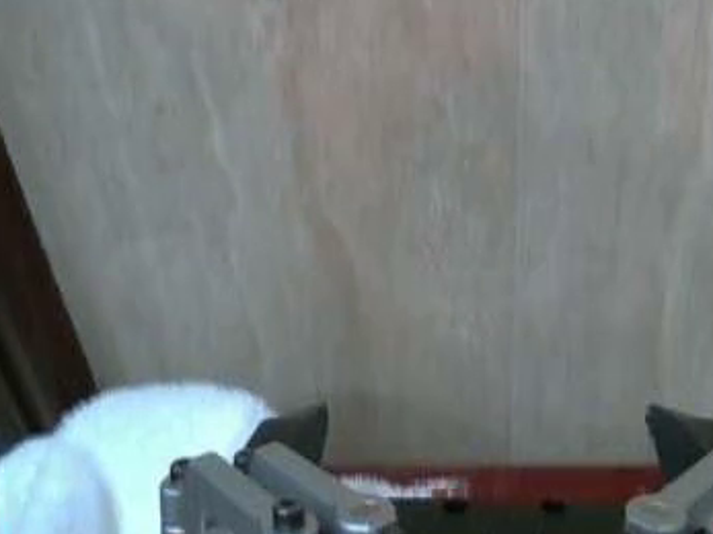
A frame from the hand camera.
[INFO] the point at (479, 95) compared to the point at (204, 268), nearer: the point at (479, 95)
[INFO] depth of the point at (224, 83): 279 mm
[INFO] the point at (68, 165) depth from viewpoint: 321 mm
